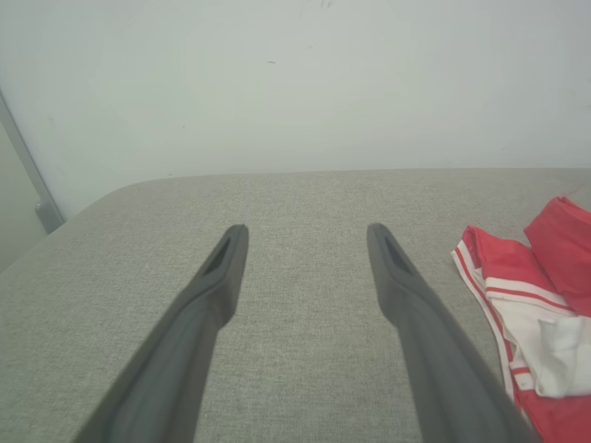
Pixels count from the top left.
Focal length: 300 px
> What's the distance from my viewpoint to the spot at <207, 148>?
I'd say 0.703 m.
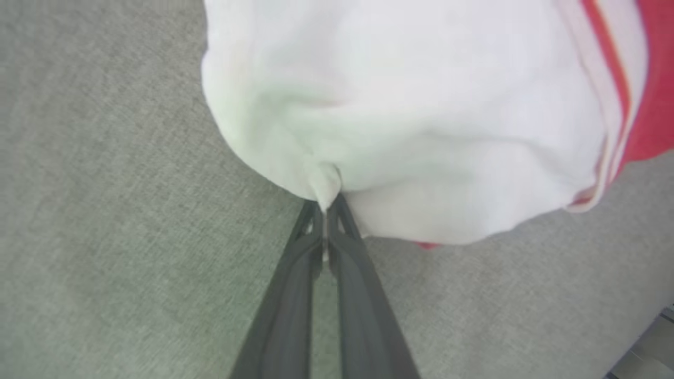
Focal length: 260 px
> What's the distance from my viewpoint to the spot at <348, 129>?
I'd say 0.074 m.
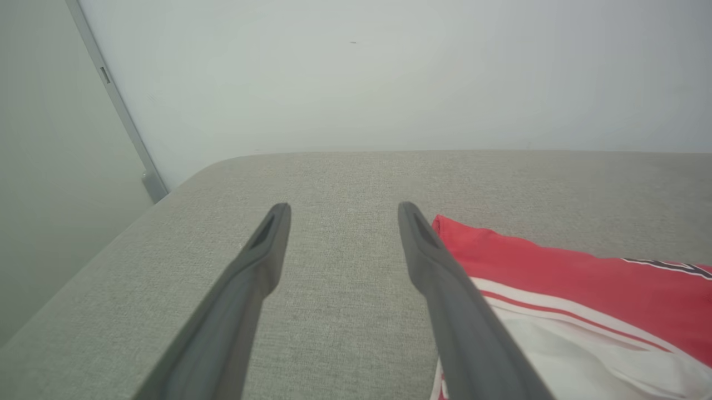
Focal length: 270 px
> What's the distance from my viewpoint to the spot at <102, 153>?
I'd say 0.649 m.
